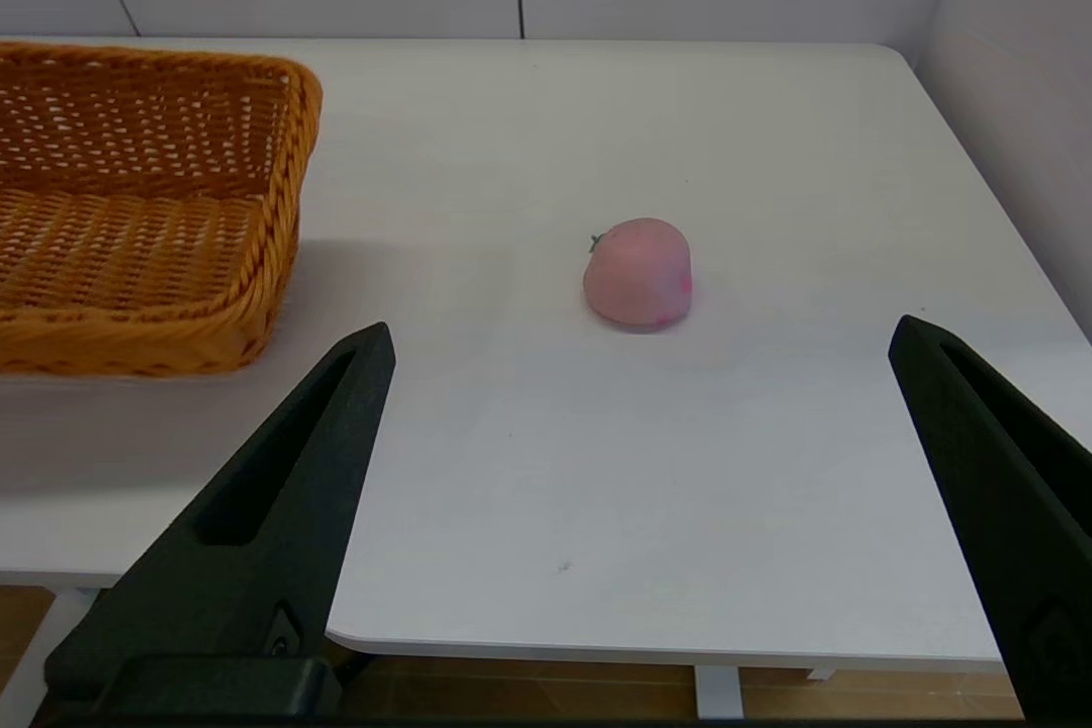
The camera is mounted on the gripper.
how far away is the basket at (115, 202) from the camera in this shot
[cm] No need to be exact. 42 centimeters
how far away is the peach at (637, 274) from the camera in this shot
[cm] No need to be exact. 34 centimeters
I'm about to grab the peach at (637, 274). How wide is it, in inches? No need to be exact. 2 inches
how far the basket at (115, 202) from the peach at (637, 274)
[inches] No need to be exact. 14 inches
